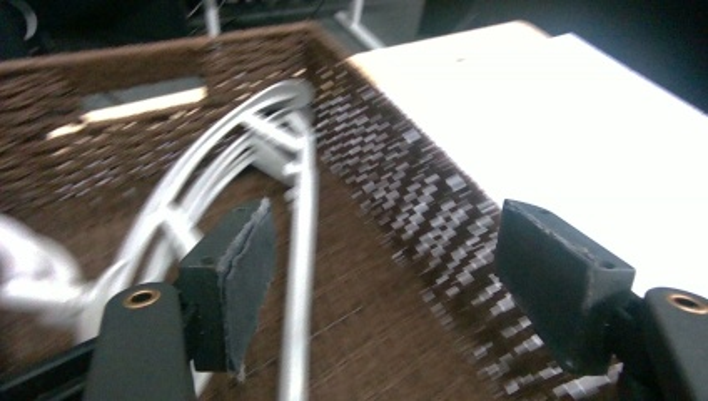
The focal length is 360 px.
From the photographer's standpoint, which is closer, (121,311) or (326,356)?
(121,311)

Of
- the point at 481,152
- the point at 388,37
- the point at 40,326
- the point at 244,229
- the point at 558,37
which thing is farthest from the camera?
the point at 388,37

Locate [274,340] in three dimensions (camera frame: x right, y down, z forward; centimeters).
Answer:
(-5.5, 9.6, 25.1)

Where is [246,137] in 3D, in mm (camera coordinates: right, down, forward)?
(-87, -51, 291)

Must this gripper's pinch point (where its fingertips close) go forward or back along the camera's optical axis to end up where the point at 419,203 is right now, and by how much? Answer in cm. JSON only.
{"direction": "forward", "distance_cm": 14.2}

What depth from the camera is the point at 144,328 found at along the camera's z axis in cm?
5.7

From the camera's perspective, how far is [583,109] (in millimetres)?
507

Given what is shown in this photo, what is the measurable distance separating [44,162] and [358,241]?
235 millimetres

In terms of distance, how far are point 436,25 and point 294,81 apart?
1.558m

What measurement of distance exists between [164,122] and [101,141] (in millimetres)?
45

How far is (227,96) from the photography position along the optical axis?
0.296m

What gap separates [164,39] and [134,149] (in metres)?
1.355

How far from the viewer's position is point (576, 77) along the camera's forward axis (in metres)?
0.559

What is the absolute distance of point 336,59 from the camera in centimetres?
28.0

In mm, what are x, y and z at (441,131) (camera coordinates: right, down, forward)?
(103, -82, 427)

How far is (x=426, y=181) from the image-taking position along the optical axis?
242mm

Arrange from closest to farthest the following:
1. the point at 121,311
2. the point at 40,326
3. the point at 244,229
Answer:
the point at 121,311
the point at 244,229
the point at 40,326

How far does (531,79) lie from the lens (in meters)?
0.535

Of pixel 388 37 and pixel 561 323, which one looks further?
pixel 388 37

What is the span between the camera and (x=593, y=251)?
7.1cm

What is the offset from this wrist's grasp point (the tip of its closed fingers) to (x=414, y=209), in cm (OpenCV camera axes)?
(3.4, -0.1, 15.0)

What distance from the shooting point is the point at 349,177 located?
1.081ft

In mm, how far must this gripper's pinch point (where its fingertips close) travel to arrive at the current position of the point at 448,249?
147

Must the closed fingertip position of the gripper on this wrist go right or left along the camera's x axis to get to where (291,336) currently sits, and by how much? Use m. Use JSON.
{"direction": "left", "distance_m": 0.050}

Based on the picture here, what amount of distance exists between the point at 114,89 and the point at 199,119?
65mm

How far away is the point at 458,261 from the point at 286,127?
0.188 meters

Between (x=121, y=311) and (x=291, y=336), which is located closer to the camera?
(x=121, y=311)
